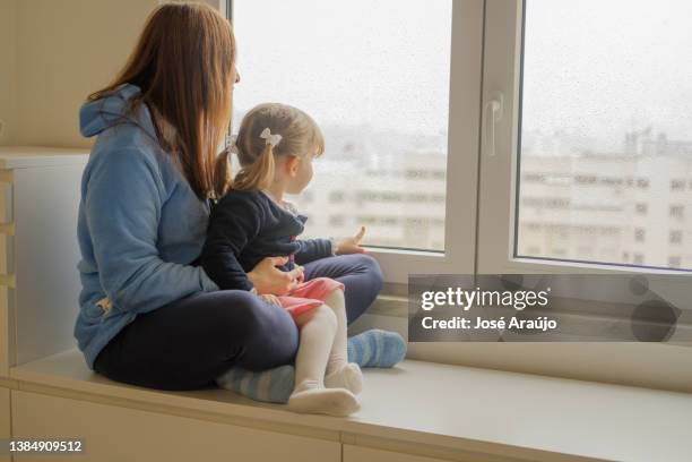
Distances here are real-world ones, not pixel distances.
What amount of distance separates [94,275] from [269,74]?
0.61 metres

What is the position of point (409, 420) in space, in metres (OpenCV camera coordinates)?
(0.10, 0.31, 1.55)

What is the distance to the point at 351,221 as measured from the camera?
6.64 ft

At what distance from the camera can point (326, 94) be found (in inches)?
78.5

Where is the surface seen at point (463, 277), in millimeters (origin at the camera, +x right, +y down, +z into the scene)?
(237, 95, 1925)

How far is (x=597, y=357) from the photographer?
1808 millimetres

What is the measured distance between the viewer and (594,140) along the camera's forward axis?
70.2 inches

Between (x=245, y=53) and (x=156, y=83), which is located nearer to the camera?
(x=156, y=83)

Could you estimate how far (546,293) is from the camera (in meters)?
1.87

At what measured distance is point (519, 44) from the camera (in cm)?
182

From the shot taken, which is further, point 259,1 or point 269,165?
point 259,1

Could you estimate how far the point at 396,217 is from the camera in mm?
1979

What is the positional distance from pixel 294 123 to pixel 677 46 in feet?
2.30

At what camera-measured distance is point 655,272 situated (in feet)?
5.82

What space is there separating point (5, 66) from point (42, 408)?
2.73 feet

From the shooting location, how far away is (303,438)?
62.2 inches

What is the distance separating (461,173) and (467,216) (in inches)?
3.4

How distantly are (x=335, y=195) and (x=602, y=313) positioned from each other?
0.60 meters

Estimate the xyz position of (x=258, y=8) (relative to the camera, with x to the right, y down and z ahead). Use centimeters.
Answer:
(-19, -48, 204)

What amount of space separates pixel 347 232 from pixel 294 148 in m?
0.37
